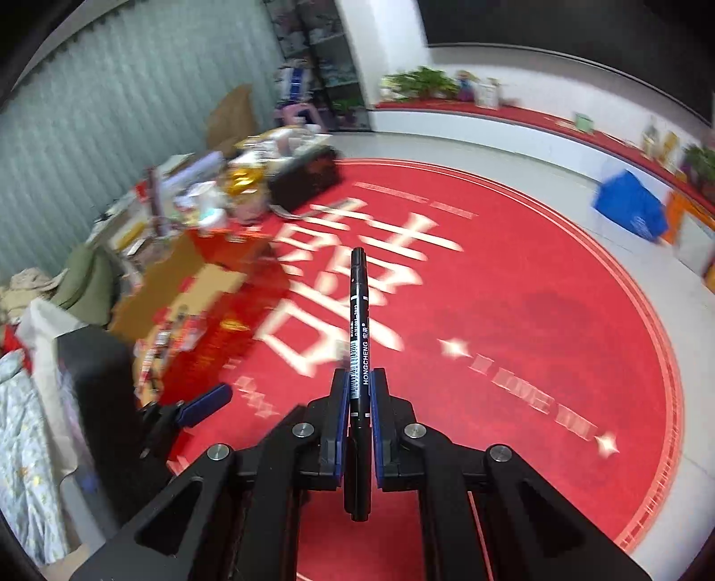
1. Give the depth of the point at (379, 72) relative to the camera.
I'd say 1542 mm.
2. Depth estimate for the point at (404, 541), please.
Close to 159 mm.
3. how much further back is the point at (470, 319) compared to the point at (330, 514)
Just about 90 mm.
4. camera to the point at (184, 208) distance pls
Maybe 570 mm.
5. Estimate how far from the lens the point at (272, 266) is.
Maybe 316 mm.
